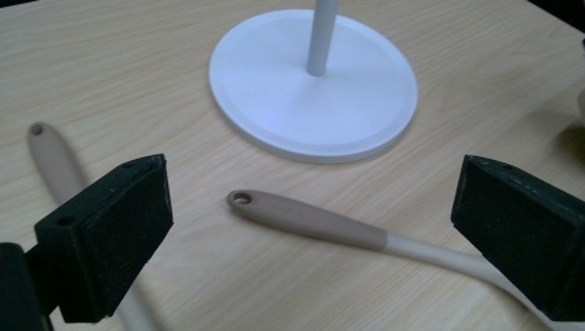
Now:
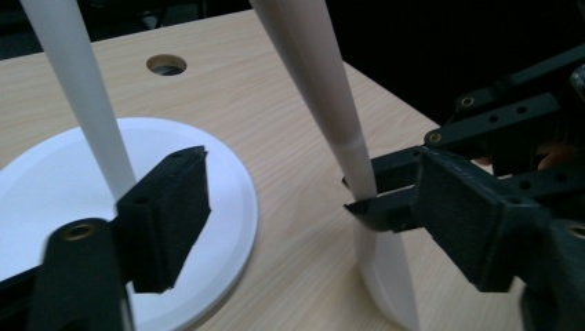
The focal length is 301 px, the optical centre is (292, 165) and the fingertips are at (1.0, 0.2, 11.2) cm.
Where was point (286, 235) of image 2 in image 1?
[439, 110]
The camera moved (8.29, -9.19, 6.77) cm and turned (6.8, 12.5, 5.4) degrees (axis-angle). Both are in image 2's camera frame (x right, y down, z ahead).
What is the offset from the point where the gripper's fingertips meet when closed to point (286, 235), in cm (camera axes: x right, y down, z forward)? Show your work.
Same point in image 1: (439, 110)
Lens distortion: small
Corrected for the turn = (439, 110) rotated by (-6.8, -12.5, -5.4) degrees = (359, 140)
Shift in y = 140 - 235 = -95 px
Pixels from centre = 140 - 165 = -25 px
Depth = (focal length × move down - pixels from centre × move ahead) / shift = (301 × (-9.19) - (-25) × 6.77) / (-95) = (-2766.19 - (-169.25)) / (-95) = -2596.94 / (-95) = 27.3 cm
Right of the camera = (x - centre x) × depth / focal length = (286 - 292) × 27.3 / 301 = -0.5 cm
Down from the camera = (y - centre y) × depth / focal length = (235 - 165) × 27.3 / 301 = 6.3 cm
Offset = (right, down, depth) - fingertips = (-0.5, 6.3, 27.3) - (1.0, 0.2, 11.2) = (-1.5, 6.1, 16.1) cm
Between the fingers? no
